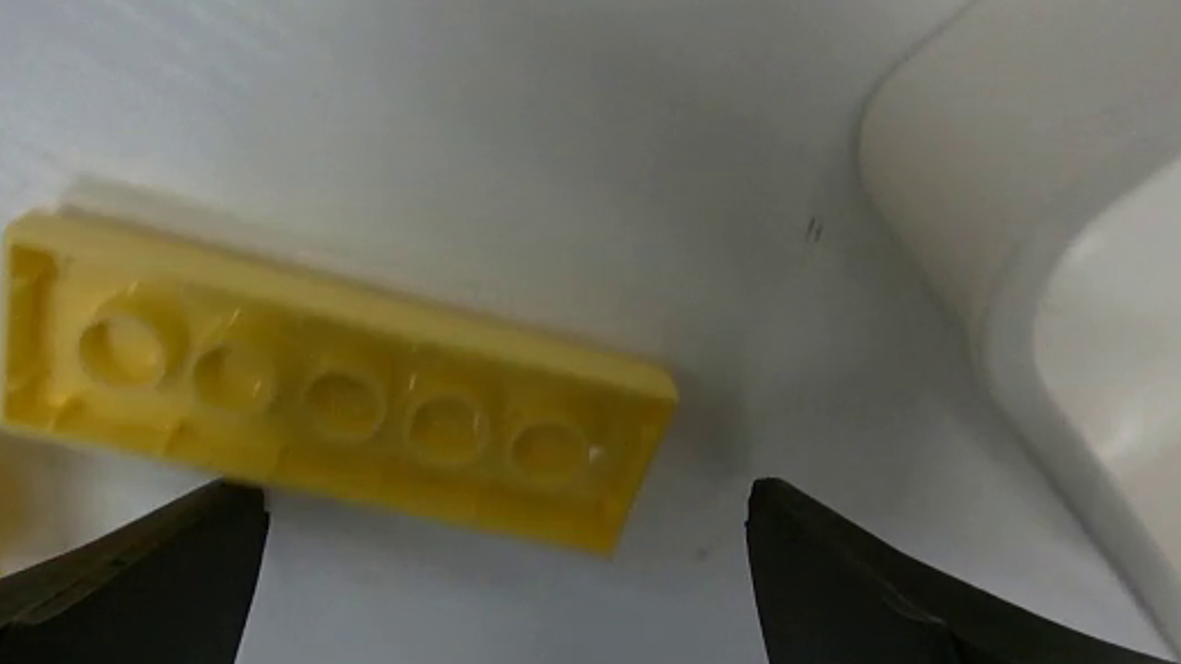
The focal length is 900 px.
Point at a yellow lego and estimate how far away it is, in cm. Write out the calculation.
Pixel: (155, 344)
Edges: (5, 311), (649, 457)
Size in pixels = sqrt((649 - 5)**2 + (457 - 311)**2) = 660 px
Physical size ~ 9.3 cm
Depth = focal length * physical size / size in pixels = 900 * 9.3 / 660 = 12.7 cm
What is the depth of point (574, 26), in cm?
11.9
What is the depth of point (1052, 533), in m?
0.16
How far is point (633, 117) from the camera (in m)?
0.12
